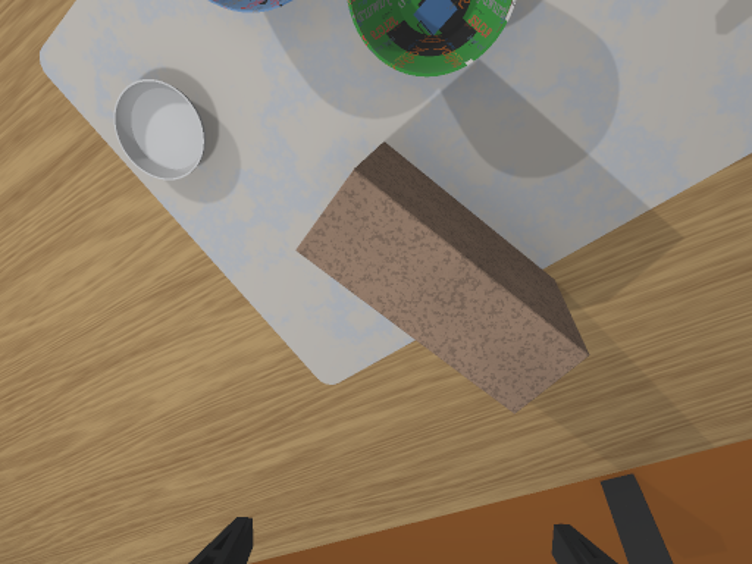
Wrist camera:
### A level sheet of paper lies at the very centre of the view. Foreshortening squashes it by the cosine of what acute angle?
26 degrees.

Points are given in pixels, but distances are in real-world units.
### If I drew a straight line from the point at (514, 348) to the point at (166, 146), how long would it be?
31 cm.

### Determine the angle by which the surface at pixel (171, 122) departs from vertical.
90 degrees.

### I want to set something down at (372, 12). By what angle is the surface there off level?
61 degrees.

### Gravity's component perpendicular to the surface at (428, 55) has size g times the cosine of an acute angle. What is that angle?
60 degrees.

